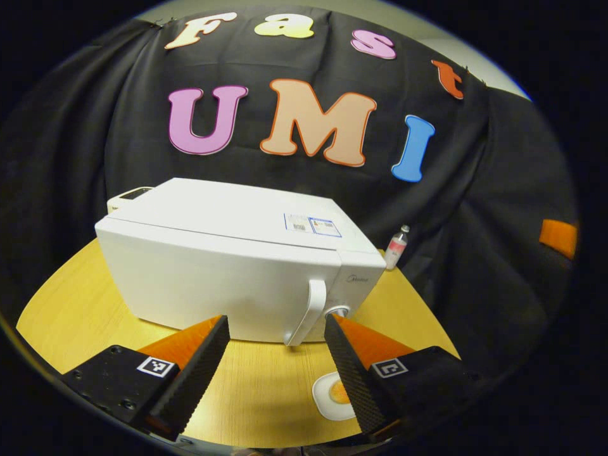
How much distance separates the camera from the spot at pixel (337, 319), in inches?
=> 5.4 inches.
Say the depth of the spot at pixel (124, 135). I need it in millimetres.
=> 466 millimetres.
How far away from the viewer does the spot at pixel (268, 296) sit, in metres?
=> 0.237 metres.
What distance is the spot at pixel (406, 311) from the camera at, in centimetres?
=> 47.0 centimetres.
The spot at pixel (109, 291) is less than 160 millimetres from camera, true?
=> Nope.
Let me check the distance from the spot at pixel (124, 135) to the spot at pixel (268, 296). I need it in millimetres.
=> 852 millimetres.
